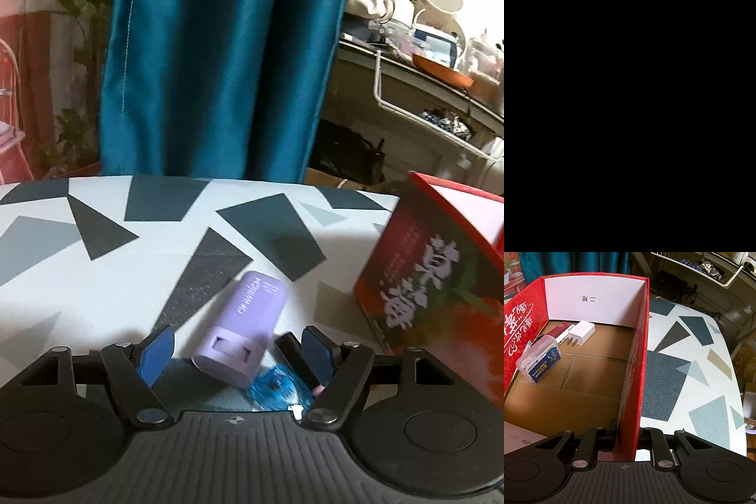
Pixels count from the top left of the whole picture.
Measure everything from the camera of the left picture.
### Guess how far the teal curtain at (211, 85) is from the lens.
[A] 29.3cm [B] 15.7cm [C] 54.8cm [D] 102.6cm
A

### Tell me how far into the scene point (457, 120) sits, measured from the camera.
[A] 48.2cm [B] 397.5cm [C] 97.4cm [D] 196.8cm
A

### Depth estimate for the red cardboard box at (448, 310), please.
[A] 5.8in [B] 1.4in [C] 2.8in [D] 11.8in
A

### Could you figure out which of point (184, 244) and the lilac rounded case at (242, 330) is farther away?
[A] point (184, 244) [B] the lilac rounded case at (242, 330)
A

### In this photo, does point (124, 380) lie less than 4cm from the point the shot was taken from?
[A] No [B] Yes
A

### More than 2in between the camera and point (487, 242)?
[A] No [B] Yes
B

